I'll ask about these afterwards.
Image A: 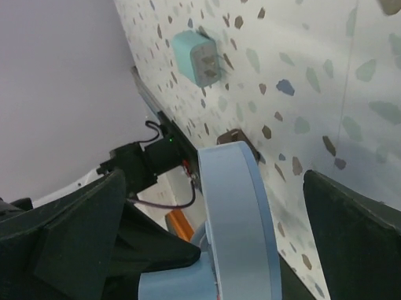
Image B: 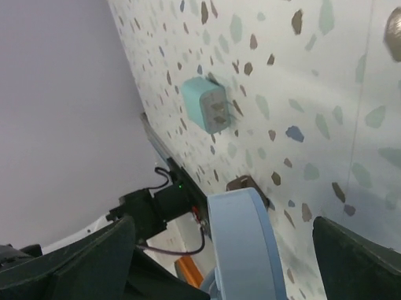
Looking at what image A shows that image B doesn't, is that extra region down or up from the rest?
down
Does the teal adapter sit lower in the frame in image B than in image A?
yes
